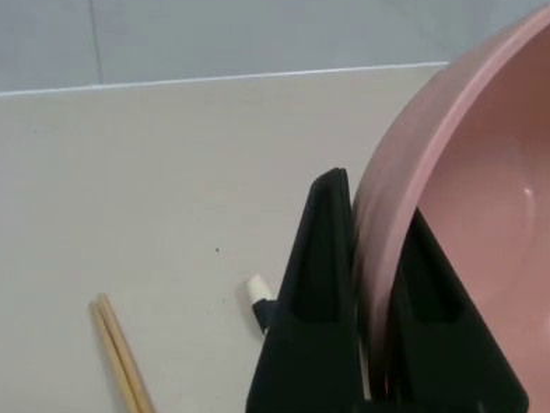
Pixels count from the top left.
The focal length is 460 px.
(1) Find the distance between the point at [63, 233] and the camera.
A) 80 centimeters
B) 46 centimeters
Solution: B
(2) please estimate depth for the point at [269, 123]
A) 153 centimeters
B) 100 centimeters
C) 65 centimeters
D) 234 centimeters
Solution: C
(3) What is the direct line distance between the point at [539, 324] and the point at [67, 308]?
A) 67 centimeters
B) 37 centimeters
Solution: B
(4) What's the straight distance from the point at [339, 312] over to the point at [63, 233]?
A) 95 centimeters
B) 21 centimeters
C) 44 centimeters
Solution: C
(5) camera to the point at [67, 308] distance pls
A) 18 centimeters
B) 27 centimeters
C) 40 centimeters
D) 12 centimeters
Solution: C
